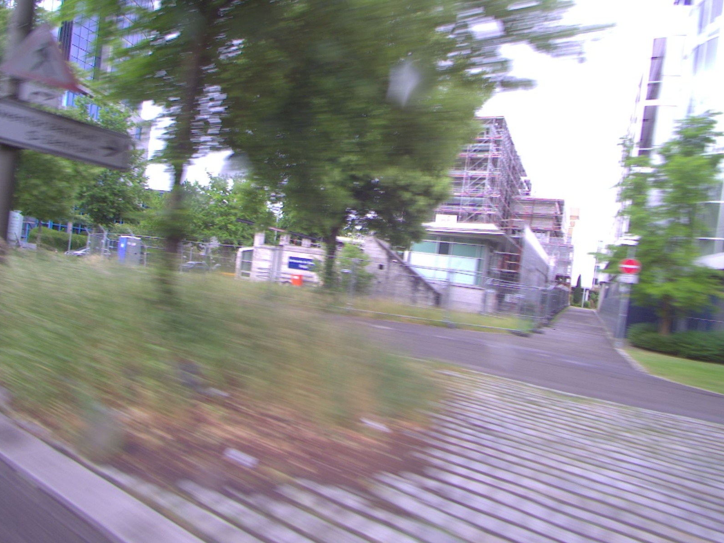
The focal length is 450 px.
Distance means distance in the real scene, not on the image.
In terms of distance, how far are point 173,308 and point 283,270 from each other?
2675cm

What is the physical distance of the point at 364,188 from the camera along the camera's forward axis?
56.9 ft

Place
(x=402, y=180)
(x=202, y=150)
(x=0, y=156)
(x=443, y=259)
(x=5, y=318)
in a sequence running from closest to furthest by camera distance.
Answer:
(x=5, y=318) < (x=402, y=180) < (x=202, y=150) < (x=0, y=156) < (x=443, y=259)

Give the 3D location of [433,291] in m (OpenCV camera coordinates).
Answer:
(4.25, 1.14, 26.65)

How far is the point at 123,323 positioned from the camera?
3999mm

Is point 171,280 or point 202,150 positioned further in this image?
point 202,150

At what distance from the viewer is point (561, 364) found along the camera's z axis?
1013 centimetres

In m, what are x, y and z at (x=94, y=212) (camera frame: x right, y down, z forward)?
(-19.12, -4.05, 31.83)

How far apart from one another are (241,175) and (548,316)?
2653cm

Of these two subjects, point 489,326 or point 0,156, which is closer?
point 0,156

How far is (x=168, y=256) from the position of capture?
5.16 meters

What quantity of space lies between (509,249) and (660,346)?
15.3 m

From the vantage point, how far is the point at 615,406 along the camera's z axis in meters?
6.59

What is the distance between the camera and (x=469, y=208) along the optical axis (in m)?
52.1

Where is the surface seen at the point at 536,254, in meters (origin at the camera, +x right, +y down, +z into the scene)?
(13.69, -1.31, 35.15)

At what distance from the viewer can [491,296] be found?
28139 millimetres

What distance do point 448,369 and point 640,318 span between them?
66.8 ft

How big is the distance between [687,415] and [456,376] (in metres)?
3.33

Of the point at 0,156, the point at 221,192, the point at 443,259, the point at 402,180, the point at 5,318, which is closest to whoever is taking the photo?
the point at 5,318

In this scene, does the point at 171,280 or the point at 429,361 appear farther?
the point at 429,361

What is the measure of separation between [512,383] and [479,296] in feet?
71.5

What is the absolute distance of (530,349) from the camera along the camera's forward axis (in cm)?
1228

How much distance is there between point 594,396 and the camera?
23.0 feet
